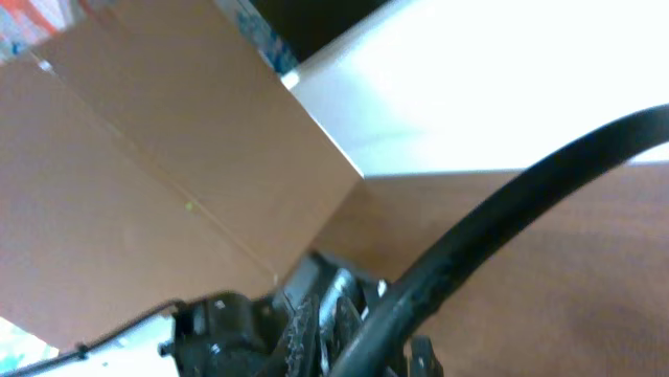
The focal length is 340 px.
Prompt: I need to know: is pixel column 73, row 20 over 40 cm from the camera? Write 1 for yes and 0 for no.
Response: 1

